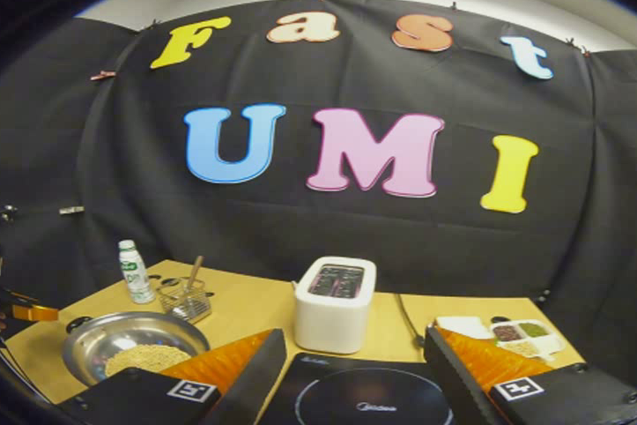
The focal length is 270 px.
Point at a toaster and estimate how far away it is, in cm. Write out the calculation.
Location: (334, 304)
Edge pixels: (296, 299), (369, 309)
Apparent size = √((369 - 296)² + (309 - 299)²) = 74 px
True size ≈ 11.2 cm
Distance from the camera = focal length · true size / apparent size = 270 · 11.2 / 74 = 40.9 cm
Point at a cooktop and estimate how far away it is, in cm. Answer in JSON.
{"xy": [371, 414], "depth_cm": 26.2}
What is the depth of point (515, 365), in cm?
8.4
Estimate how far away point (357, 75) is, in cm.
58.1
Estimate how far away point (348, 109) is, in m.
0.62
